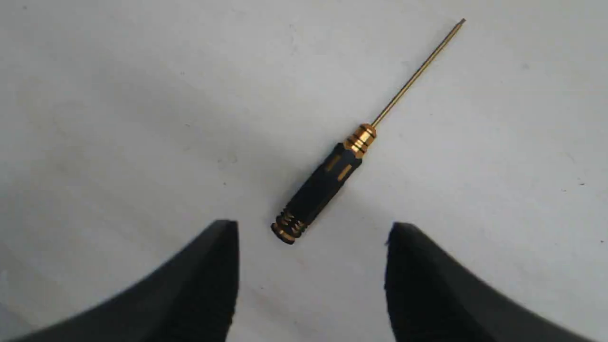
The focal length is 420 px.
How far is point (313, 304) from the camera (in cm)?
26.8
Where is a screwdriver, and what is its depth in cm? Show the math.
Pixel: (323, 185)
Edges: (279, 237), (461, 19)
Span in pixels = sqrt((461 - 279)^2 + (237 - 19)^2) = 284 px
Real span: about 16.8 cm
Depth = focal length * real span / span in pixels = 420 * 16.8 / 284 = 24.8 cm
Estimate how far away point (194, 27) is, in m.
0.261
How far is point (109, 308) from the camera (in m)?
0.071
